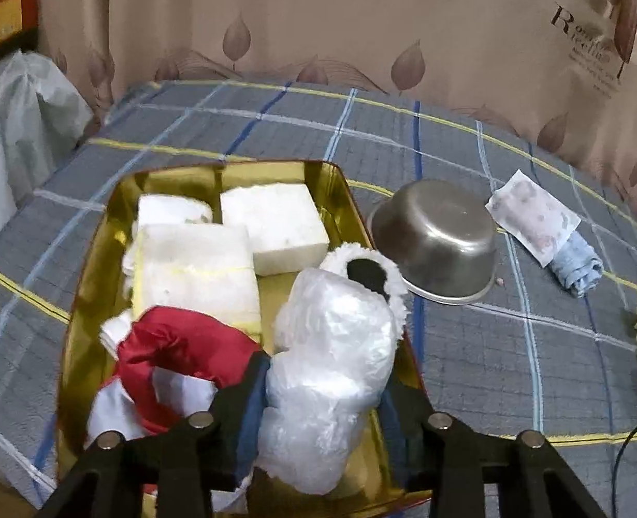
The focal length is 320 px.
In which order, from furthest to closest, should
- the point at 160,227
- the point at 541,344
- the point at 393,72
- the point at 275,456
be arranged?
the point at 393,72, the point at 541,344, the point at 160,227, the point at 275,456

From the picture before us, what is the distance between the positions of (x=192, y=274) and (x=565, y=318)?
0.314 meters

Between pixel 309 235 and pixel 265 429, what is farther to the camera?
pixel 309 235

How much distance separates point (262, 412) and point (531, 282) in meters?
0.275

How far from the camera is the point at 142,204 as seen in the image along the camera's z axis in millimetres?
204

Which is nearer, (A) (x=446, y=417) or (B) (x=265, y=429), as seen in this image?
(A) (x=446, y=417)

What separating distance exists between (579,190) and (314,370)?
57.6 centimetres

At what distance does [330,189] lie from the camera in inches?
9.64

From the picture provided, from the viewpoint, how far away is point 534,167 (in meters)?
0.414

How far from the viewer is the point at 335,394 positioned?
0.094 metres

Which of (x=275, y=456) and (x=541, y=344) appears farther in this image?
(x=541, y=344)

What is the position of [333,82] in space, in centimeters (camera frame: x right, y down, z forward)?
(2.4, -29.7, 47.5)

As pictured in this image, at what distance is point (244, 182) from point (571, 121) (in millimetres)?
559

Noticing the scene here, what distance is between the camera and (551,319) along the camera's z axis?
228mm

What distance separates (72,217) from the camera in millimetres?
238

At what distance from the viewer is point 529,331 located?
218mm

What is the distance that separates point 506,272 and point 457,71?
0.350m

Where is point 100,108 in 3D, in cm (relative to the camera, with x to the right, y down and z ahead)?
(-41.0, -29.2, 44.9)

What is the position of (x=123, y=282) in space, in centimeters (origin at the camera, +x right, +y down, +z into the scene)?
(-13.5, 1.5, 19.0)

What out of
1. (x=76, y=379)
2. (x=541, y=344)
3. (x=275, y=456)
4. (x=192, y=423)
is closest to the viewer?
(x=192, y=423)

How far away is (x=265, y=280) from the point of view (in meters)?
0.219

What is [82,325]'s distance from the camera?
0.446 feet

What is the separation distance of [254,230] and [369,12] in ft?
1.333
